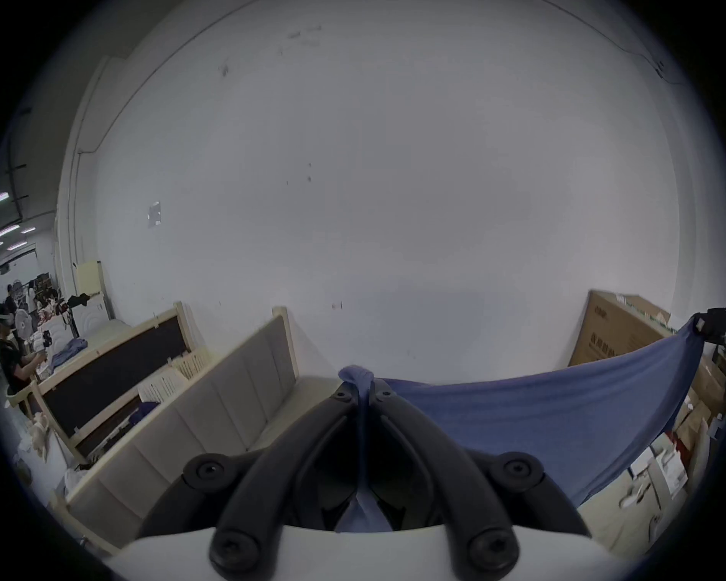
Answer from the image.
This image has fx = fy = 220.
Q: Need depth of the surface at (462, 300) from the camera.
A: In this image, the depth of the surface at (462, 300) is roughly 83.6 centimeters.
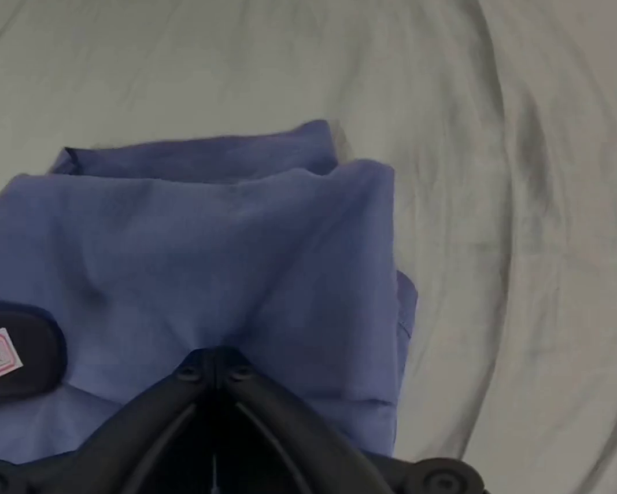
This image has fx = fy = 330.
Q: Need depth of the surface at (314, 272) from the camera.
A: In this image, the depth of the surface at (314, 272) is roughly 12.3 centimeters.
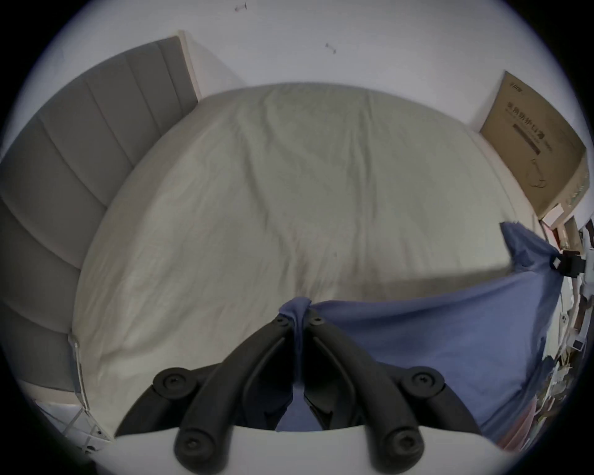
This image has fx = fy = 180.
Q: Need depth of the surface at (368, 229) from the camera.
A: In this image, the depth of the surface at (368, 229) is roughly 20.2 centimeters.
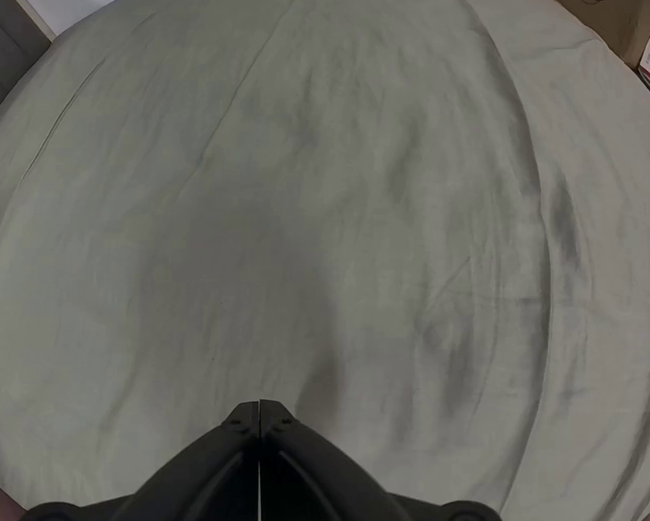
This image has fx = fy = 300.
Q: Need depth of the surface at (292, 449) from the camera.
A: In this image, the depth of the surface at (292, 449) is roughly 7.0 centimeters.
